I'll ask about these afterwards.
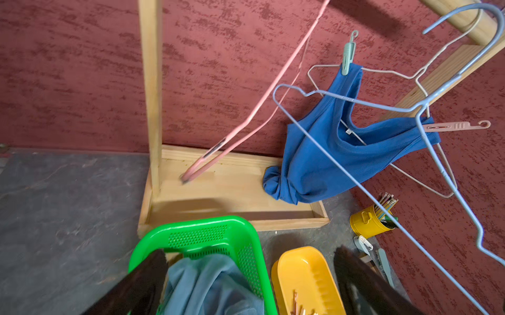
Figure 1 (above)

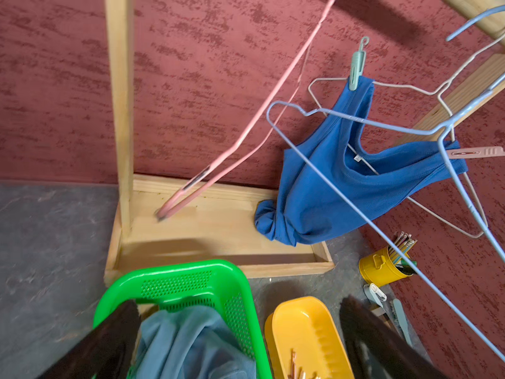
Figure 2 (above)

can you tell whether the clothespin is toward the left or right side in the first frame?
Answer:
Right.
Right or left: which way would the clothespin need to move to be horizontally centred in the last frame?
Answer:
Left.
